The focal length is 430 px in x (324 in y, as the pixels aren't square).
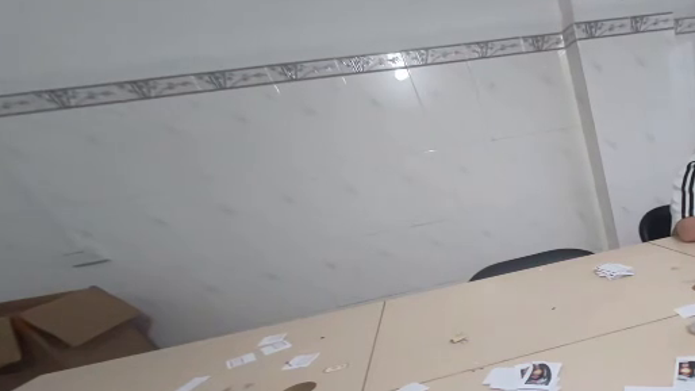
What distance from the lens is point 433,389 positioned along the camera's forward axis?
53.8 centimetres

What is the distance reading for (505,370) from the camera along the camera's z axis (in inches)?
20.15

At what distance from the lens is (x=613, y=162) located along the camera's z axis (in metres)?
1.924

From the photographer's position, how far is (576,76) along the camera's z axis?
1.922 metres

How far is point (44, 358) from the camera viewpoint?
2166 mm

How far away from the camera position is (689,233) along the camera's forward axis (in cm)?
86.2

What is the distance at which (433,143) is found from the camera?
211.3 centimetres

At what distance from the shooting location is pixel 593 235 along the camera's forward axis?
2009mm

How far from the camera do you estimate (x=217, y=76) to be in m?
2.167
